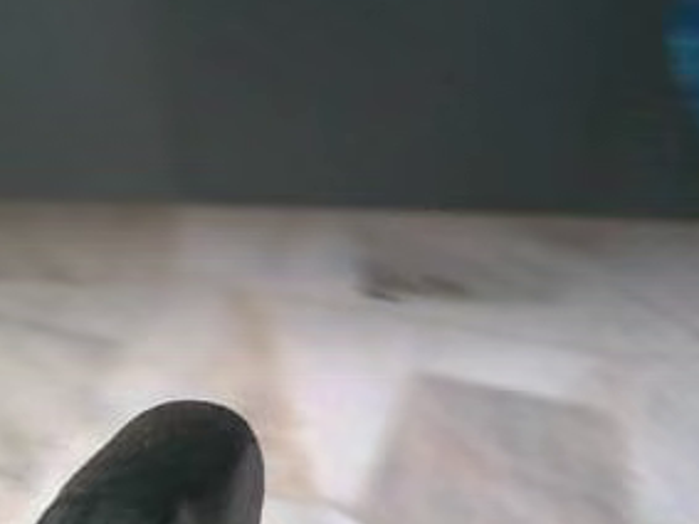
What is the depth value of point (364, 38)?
0.877m

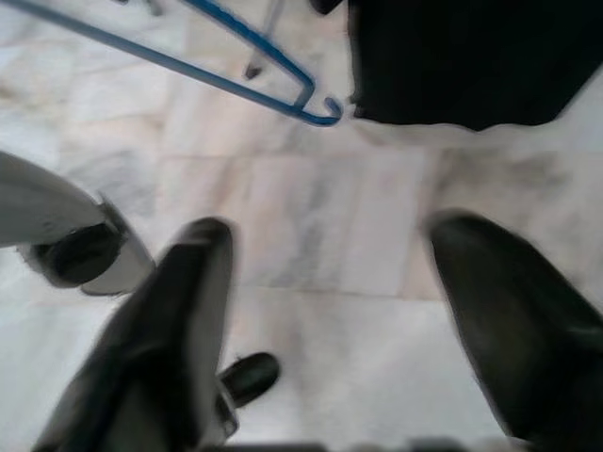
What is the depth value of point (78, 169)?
0.909m

